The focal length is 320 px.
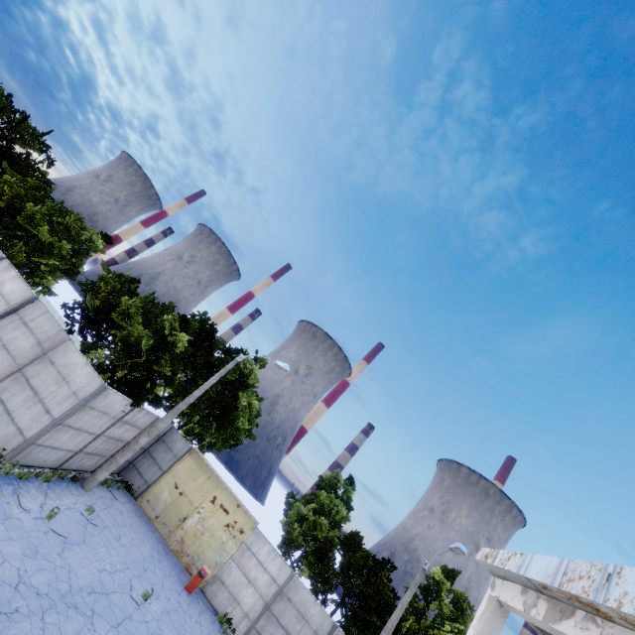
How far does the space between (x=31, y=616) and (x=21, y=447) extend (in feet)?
17.5

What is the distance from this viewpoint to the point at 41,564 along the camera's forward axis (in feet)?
29.5

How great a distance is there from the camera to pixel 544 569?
5.47 meters

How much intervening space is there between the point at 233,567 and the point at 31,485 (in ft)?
35.1

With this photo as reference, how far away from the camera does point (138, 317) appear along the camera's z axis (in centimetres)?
1723

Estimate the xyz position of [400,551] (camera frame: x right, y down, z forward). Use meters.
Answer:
(19.91, 56.16, 76.31)

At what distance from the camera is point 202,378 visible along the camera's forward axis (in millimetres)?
19312

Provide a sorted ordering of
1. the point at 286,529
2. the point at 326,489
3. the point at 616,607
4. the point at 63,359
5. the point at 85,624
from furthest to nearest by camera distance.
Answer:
the point at 326,489
the point at 286,529
the point at 63,359
the point at 85,624
the point at 616,607

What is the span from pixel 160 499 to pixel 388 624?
43.8 ft

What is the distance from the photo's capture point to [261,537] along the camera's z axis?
17.4 m

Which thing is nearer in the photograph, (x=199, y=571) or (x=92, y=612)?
(x=92, y=612)

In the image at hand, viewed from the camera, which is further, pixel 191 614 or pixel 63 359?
pixel 191 614

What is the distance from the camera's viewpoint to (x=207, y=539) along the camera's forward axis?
56.2 ft

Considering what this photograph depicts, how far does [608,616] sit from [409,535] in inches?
3628

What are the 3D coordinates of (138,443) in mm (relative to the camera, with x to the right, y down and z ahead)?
(-8421, 5902, 14930)

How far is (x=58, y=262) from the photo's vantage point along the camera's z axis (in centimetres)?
1670

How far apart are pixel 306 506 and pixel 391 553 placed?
209 feet

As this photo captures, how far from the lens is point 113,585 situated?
35.7ft

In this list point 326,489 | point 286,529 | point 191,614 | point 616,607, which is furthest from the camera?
point 326,489

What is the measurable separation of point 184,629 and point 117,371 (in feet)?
36.9

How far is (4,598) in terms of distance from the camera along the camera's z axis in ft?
24.2

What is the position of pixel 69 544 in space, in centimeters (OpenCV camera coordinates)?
(-826, 756, 1059)

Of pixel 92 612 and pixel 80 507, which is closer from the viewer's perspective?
pixel 92 612
